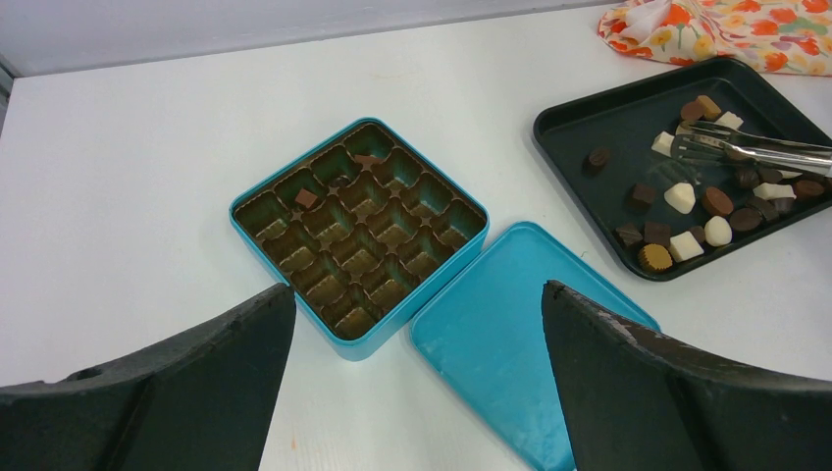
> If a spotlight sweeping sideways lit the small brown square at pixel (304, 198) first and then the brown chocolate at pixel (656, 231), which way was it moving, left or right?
right
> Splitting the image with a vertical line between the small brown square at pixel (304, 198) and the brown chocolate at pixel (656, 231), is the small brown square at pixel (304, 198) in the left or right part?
left
